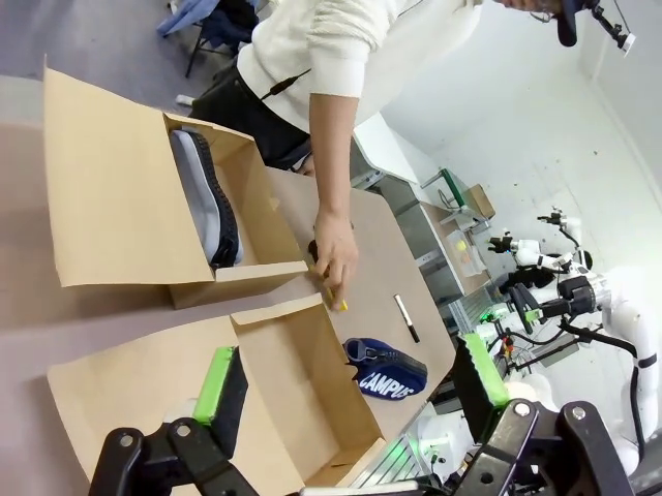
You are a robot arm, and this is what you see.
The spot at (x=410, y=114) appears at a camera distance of two hundred seventy-eight centimetres.
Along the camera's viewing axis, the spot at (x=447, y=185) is two hundred eighteen centimetres out.
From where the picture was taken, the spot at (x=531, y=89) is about two hundred ninety-three centimetres away.
